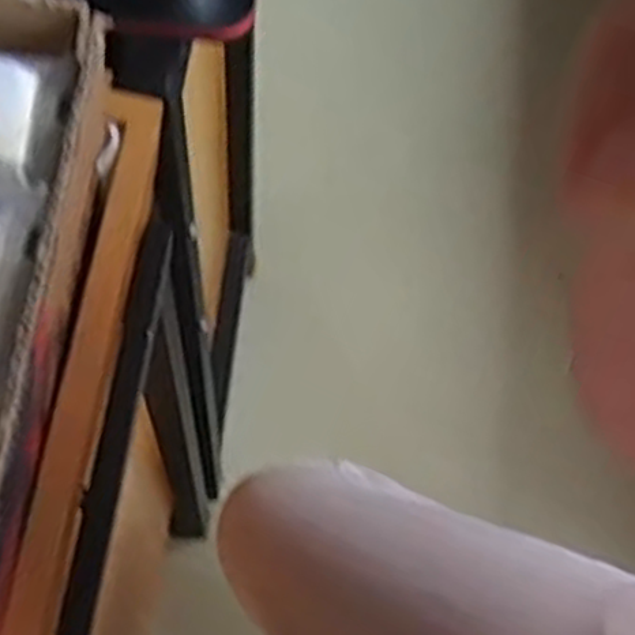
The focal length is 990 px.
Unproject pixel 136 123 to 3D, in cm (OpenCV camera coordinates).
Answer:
(-9.1, -9.7, 49.8)

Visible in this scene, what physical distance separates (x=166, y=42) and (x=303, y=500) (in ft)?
0.977

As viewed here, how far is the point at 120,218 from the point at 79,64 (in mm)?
104

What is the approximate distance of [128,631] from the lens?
828mm

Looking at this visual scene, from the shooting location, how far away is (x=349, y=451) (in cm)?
129.0

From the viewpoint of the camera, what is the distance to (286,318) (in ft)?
4.166

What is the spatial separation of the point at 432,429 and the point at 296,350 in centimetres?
21.1

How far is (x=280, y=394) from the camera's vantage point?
126.6cm

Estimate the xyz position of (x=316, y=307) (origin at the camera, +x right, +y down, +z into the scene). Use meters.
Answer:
(-0.002, -0.013, 1.282)

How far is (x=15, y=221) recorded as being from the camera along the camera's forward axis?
14.41 inches

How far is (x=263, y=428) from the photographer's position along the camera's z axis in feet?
4.110

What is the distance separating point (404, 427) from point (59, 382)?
3.057 feet

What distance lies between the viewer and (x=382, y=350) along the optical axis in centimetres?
131.1

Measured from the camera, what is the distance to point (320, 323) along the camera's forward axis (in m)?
1.285

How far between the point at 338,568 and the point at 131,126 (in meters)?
0.284

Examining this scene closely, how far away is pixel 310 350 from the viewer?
128.1 centimetres

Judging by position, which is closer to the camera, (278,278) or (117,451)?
(117,451)

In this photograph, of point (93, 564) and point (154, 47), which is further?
point (154, 47)

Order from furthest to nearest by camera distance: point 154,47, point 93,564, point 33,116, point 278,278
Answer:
point 278,278
point 154,47
point 93,564
point 33,116

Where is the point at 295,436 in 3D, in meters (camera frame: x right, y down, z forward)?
(-0.029, 0.154, 1.270)

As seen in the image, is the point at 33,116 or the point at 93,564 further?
the point at 93,564

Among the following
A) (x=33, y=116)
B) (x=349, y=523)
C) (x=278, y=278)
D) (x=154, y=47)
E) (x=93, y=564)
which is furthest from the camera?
(x=278, y=278)

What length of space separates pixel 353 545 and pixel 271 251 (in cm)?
70.4
